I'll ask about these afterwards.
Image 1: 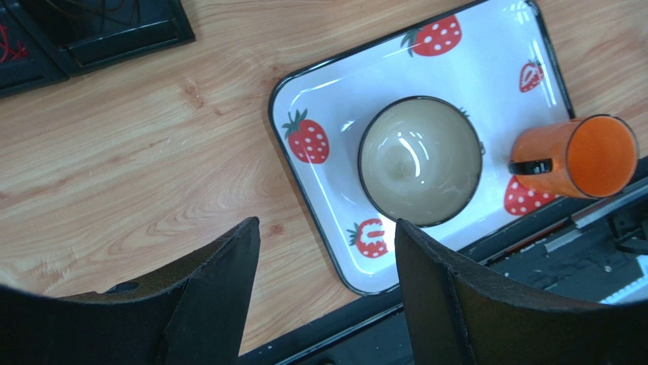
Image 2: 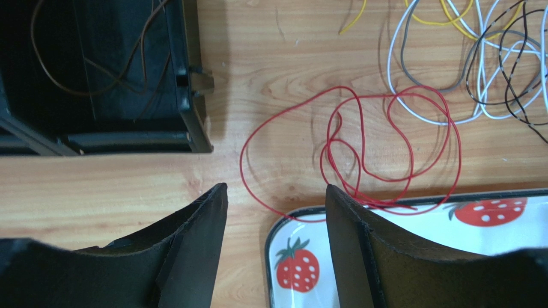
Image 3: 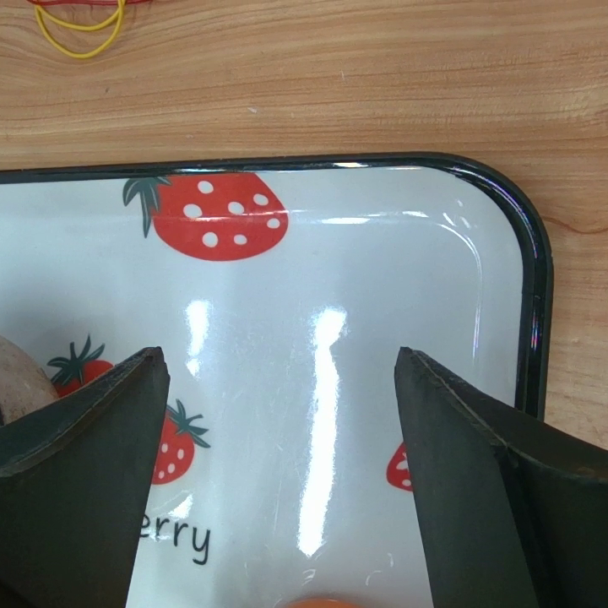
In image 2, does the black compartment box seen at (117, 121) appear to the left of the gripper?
Yes.
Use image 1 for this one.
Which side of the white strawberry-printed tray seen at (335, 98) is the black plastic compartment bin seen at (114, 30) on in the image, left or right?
Left.
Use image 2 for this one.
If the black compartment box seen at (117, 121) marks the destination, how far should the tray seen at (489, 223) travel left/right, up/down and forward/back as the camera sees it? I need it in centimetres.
35.4 cm left / 9.8 cm up / 2.6 cm back.
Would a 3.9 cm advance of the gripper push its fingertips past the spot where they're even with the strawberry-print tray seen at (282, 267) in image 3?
No.
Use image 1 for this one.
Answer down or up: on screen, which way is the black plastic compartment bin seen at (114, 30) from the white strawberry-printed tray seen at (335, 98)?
Up.
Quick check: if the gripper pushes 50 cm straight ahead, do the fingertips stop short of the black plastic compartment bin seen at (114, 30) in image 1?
No.
